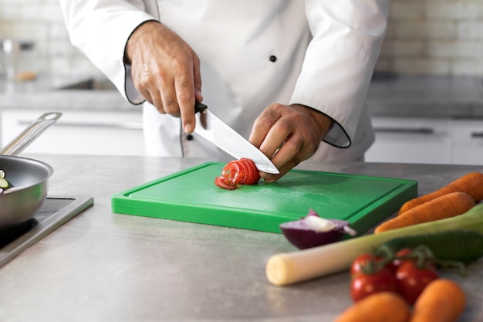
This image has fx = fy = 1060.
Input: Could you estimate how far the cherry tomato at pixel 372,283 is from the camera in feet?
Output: 3.4 ft
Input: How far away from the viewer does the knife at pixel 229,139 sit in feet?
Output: 4.7 ft
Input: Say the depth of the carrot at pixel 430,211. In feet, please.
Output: 4.1 ft
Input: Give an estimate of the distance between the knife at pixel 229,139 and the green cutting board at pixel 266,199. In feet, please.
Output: 0.5 ft
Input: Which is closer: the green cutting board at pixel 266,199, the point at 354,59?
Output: The green cutting board at pixel 266,199
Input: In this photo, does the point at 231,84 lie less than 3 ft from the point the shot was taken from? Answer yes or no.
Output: No
